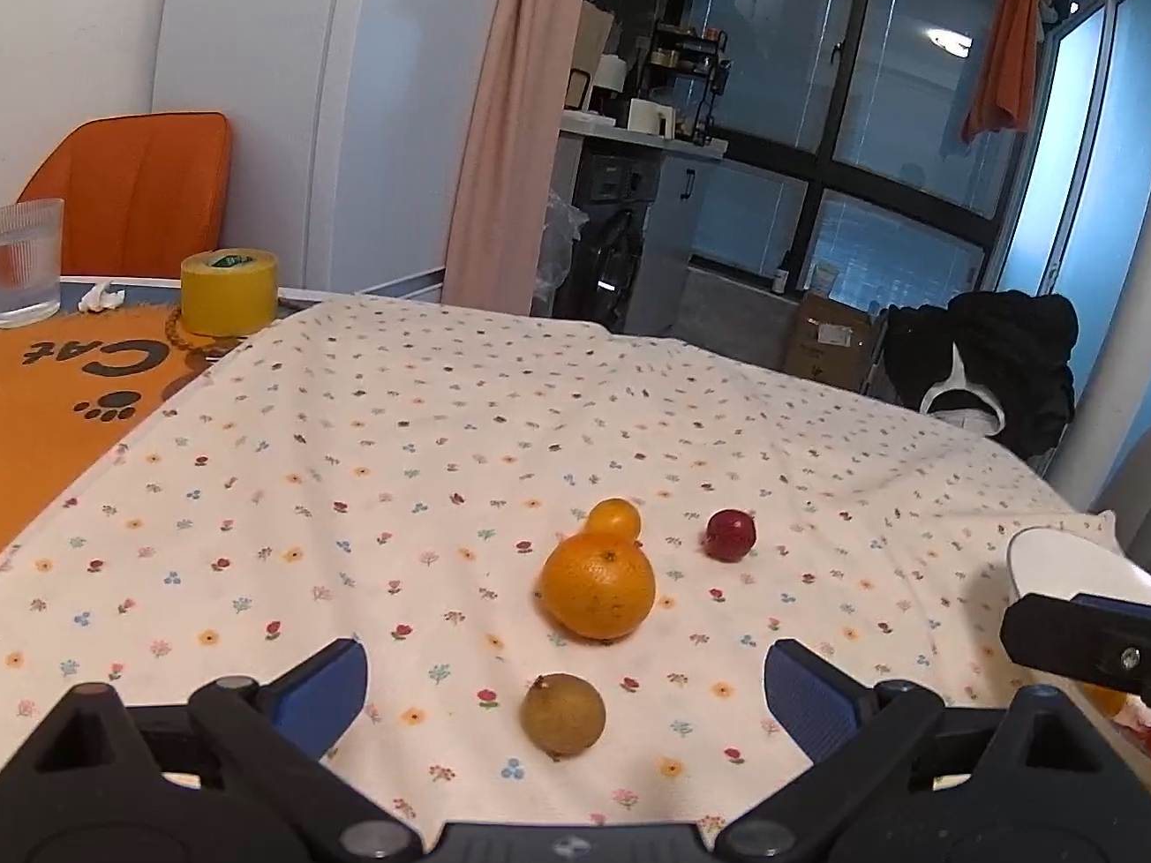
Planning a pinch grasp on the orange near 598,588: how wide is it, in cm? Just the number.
4.4
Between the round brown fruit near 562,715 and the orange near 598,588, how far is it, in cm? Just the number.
5.3
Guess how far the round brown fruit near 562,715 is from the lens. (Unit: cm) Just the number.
19.8
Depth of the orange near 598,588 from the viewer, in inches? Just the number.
9.3
